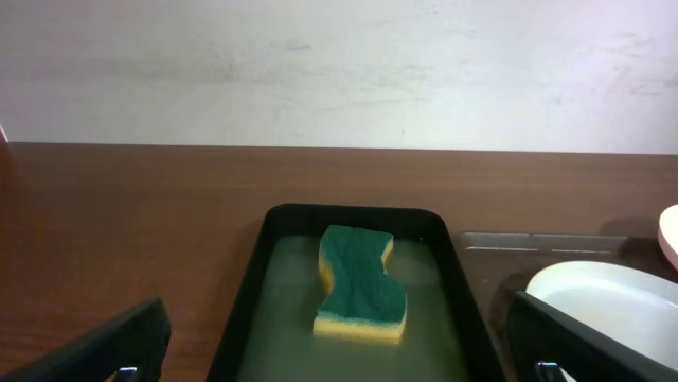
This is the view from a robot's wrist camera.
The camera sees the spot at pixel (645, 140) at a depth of 65 cm.
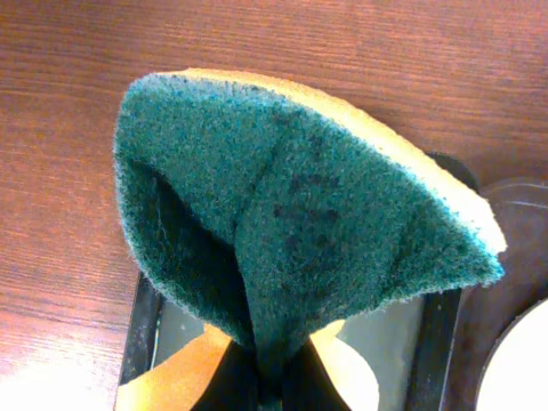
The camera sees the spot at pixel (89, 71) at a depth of 27 cm.
